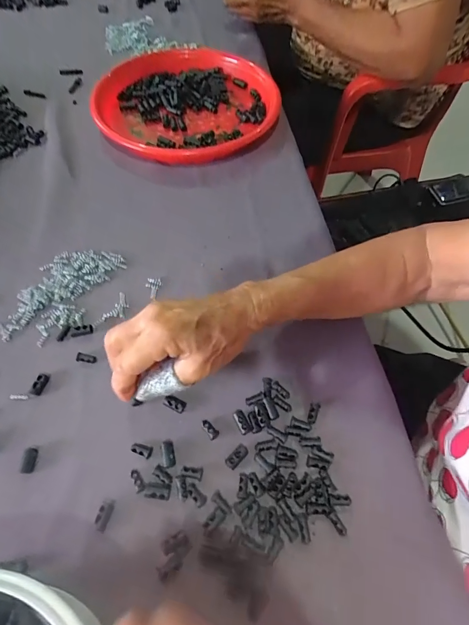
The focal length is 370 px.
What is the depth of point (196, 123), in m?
0.502
